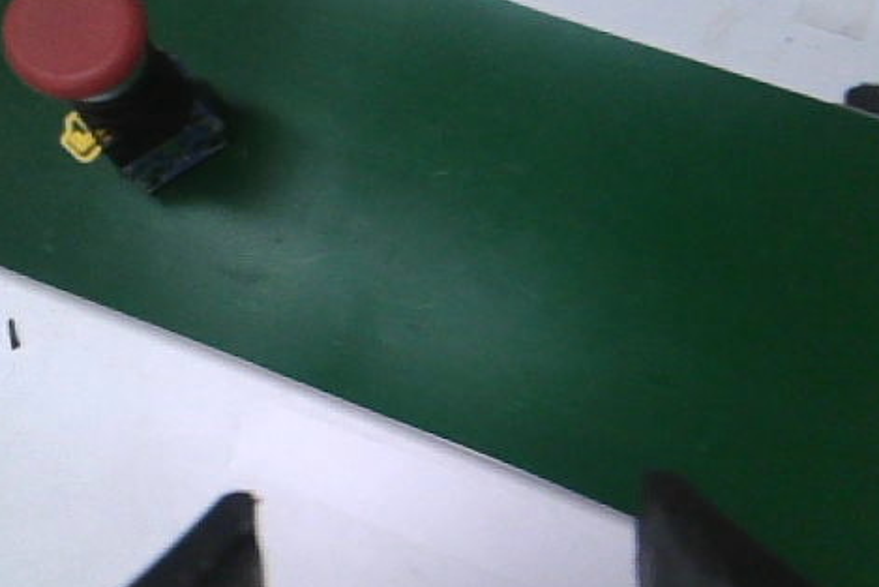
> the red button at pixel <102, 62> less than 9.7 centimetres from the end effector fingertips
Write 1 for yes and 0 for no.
0
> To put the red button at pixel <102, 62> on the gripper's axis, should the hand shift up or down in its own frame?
up
